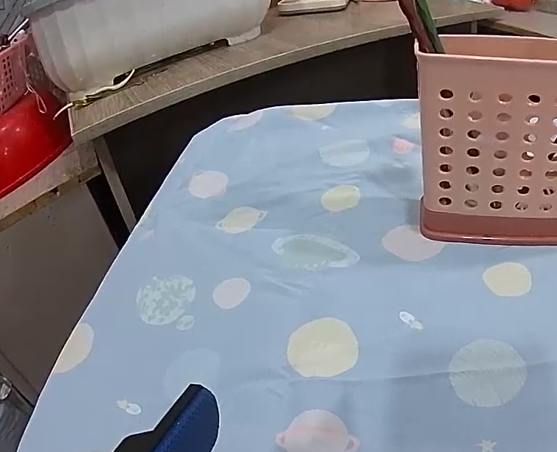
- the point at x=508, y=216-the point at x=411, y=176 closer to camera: The point at x=508, y=216
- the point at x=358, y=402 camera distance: 24 centimeters
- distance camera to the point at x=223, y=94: 65 centimeters
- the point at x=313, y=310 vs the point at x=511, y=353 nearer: The point at x=511, y=353
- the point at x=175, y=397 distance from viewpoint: 28 centimeters
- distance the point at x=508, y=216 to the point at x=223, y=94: 47 centimeters
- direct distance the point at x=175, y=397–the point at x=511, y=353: 22 centimeters
